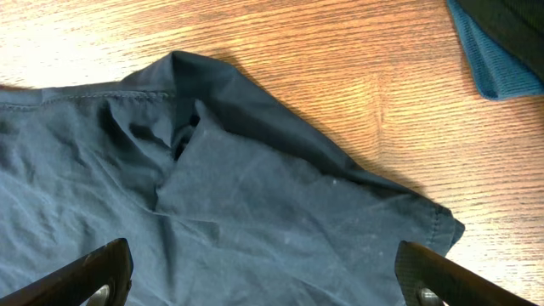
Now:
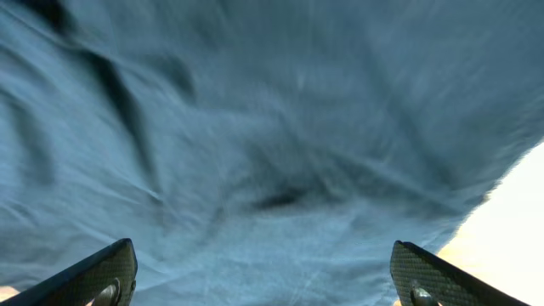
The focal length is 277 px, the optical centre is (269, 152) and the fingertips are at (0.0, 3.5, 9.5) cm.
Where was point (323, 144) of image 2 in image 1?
[299, 277]
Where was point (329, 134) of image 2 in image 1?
[303, 272]
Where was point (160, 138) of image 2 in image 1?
[184, 261]
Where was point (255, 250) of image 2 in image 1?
out of view
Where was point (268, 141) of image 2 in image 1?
[262, 272]
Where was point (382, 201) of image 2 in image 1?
out of view
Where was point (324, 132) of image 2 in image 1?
[300, 270]
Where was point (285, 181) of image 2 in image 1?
[271, 301]
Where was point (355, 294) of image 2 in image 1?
out of view
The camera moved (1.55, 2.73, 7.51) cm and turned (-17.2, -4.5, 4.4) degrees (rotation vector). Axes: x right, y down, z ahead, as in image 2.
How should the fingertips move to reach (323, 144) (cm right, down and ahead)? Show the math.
Match in image 1: (299, 277)
Lens distortion: small
With the camera's turn undone = (299, 277) rotated by (17.2, 4.5, -4.4) degrees = (324, 184)
Parallax in y = 184 − 144 = 40 px
Pixels from centre = 184 − 152 = 32 px
Depth = (focal length × move down − pixels from centre × move ahead) ÷ parallax = (277 × 2.73 − 32 × 7.51) ÷ 40 = (756.21 − 240.32) ÷ 40 = 515.89 ÷ 40 = 12.9 cm
Right of the camera = (x − centre x) × depth ÷ focal length = (323 − 269) × 12.9 ÷ 277 = 2.5 cm
Down from the camera = (y − centre y) × depth ÷ focal length = (144 − 152) × 12.9 ÷ 277 = -0.4 cm
From the fingertips = (right, down, depth) − fingertips = (2.5, -0.4, 12.9) − (0.0, 3.5, 9.5) = (2.5, -3.9, 3.4) cm
Between the fingers? no
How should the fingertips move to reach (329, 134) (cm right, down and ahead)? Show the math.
Match in image 1: (303, 272)
Lens distortion: small
With the camera's turn undone = (303, 272) rotated by (17.2, 4.5, -4.4) degrees = (328, 180)
Parallax in y = 180 − 134 = 46 px
Pixels from centre = 180 − 152 = 28 px
Depth = (focal length × move down − pixels from centre × move ahead) ÷ parallax = (277 × 2.73 − 28 × 7.51) ÷ 46 = (756.21 − 210.28) ÷ 46 = 545.93 ÷ 46 = 11.9 cm
Right of the camera = (x − centre x) × depth ÷ focal length = (329 − 269) × 11.9 ÷ 277 = 2.6 cm
Down from the camera = (y − centre y) × depth ÷ focal length = (134 − 152) × 11.9 ÷ 277 = -0.8 cm
From the fingertips = (right, down, depth) − fingertips = (2.6, -0.8, 11.9) − (0.0, 3.5, 9.5) = (2.6, -4.3, 2.4) cm
Between the fingers? no
